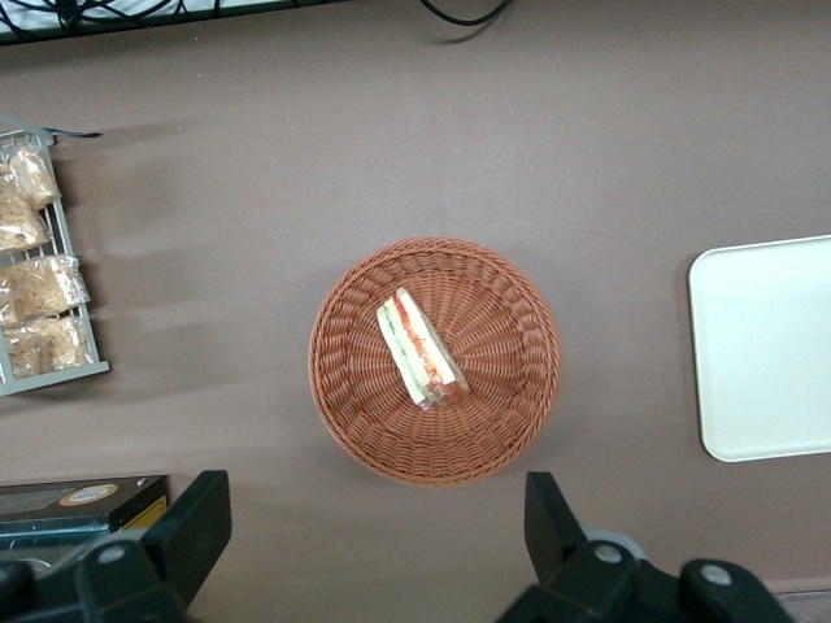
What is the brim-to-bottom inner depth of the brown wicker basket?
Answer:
approximately 44 mm
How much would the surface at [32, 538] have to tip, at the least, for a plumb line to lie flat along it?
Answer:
approximately 79 deg
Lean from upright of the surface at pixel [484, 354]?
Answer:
approximately 88 deg
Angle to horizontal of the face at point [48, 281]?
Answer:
approximately 11 deg
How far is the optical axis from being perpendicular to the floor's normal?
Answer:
approximately 86 deg
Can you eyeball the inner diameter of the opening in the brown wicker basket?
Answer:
approximately 273 mm
